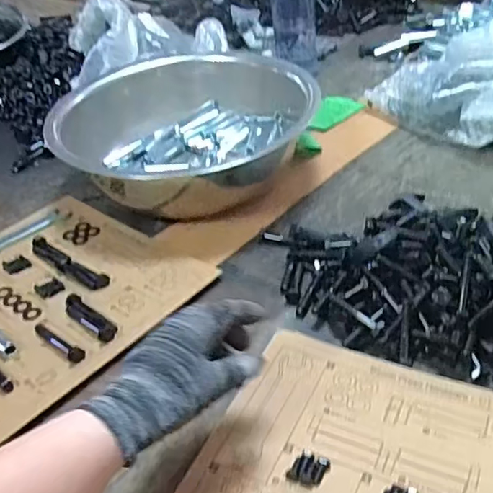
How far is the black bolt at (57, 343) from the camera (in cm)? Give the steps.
Opposite edges: (35, 327), (84, 359)
Actual span ≈ 5.8 cm
Apparent span = √((84 - 35)² + (359 - 327)²) = 59 px
Focal length ≈ 560 px
Distance from the camera = focal length · actual span / apparent span = 560 · 5.8 / 59 = 55.1 cm
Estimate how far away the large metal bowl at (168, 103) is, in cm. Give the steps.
Opposite edges: (43, 127), (315, 113)
Actual span ≈ 37.7 cm
Apparent span = √((315 - 43)² + (127 - 113)²) = 272 px
Distance from the camera = focal length · actual span / apparent span = 560 · 37.7 / 272 = 77.6 cm
